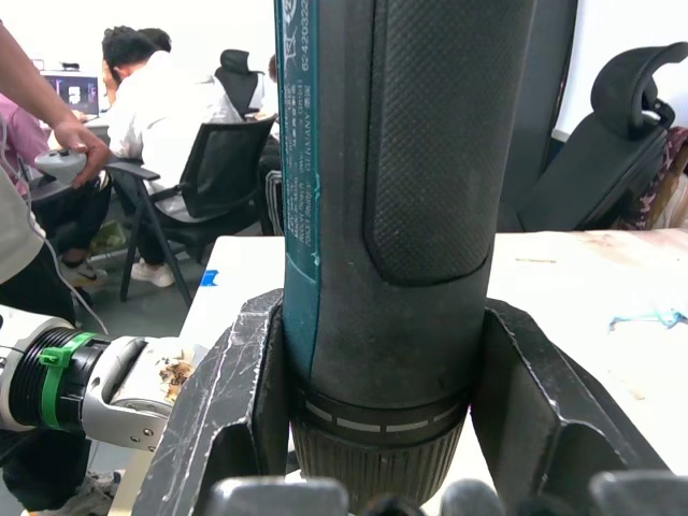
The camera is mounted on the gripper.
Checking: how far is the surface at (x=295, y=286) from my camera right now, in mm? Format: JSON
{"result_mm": 71}

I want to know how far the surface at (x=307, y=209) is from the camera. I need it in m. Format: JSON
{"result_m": 0.063}

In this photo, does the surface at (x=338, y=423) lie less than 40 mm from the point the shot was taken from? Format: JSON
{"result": false}

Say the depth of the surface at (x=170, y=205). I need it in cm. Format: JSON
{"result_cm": 149.2}

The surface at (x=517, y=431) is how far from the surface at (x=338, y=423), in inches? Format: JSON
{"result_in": 1.2}

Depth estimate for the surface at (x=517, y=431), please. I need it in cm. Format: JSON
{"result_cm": 6.5}

